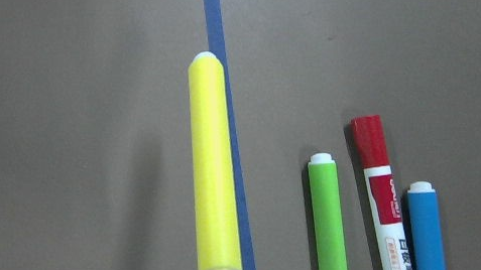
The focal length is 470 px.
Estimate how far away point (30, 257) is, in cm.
22.5
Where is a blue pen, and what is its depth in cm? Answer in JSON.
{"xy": [422, 195], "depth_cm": 25.8}
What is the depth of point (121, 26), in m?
0.25
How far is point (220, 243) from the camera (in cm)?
15.1
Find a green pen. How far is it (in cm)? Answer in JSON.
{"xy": [324, 177], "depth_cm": 24.8}
